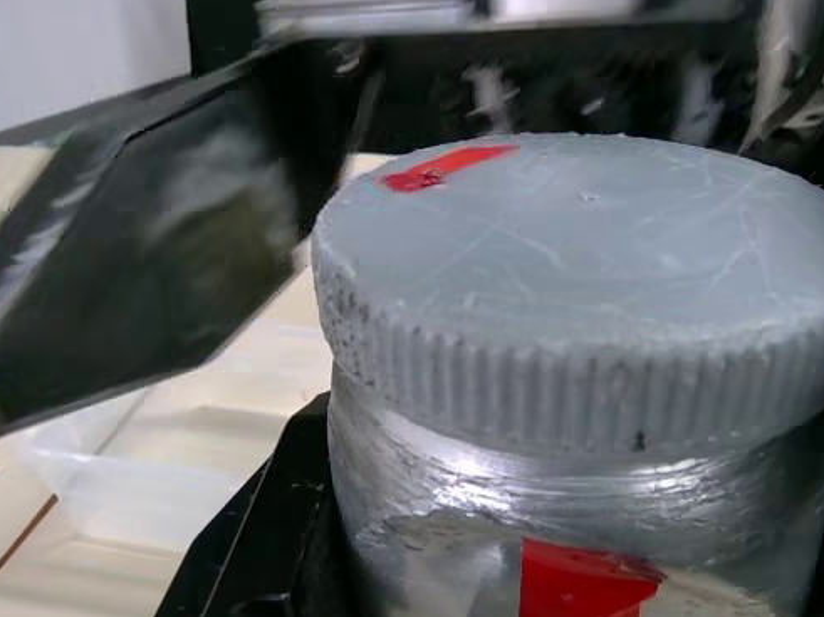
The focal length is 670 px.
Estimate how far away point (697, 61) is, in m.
0.081
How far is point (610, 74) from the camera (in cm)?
8.3
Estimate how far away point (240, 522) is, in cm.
6.4
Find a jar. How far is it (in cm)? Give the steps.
Pixel: (583, 616)
Edge pixels: (331, 440), (818, 440)
Apparent size = 818 − 331 = 487 px
True size ≈ 4.6 cm
Depth = focal length × true size / apparent size = 670 × 4.6 / 487 = 6.3 cm
